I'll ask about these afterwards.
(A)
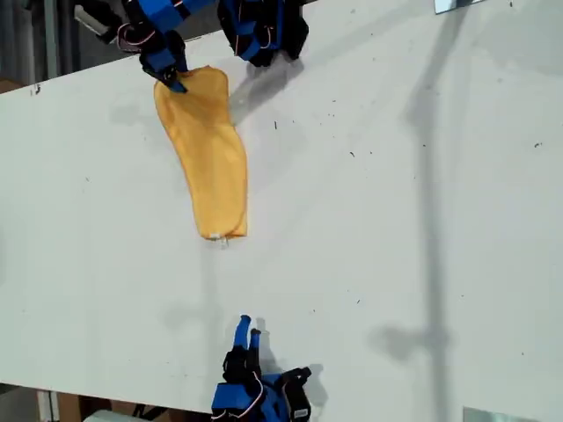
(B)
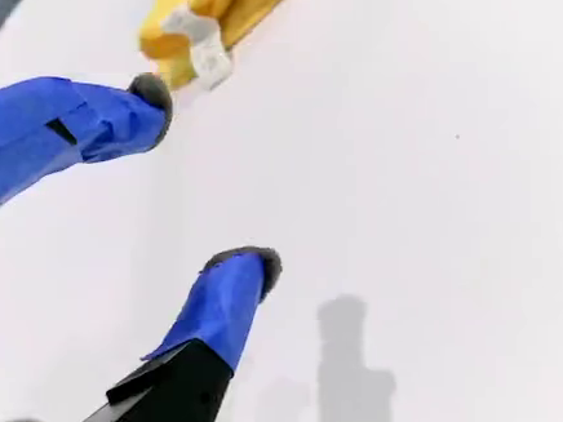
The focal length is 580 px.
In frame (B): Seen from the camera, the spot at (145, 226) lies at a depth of 29.7 centimeters.
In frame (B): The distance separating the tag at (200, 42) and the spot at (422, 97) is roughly 14.4 centimeters.
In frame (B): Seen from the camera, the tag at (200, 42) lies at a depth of 30.6 centimeters.
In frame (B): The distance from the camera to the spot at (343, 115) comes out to 23.0 centimeters.
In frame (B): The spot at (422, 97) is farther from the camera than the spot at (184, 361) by 10.9 centimeters.
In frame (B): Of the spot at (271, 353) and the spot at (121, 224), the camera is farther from the spot at (121, 224).
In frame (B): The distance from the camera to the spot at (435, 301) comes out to 18.1 centimeters.
